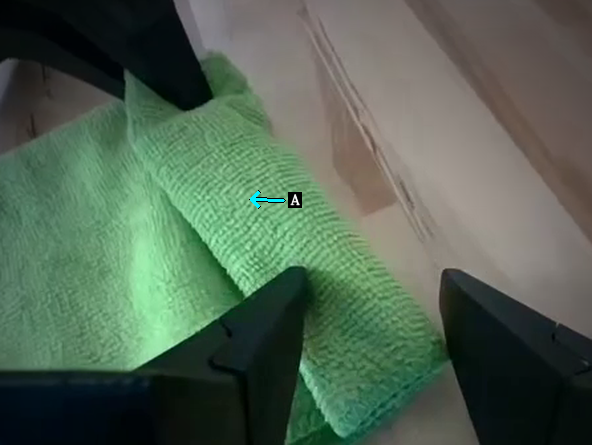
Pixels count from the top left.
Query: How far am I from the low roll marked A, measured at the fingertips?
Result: 4.3 cm
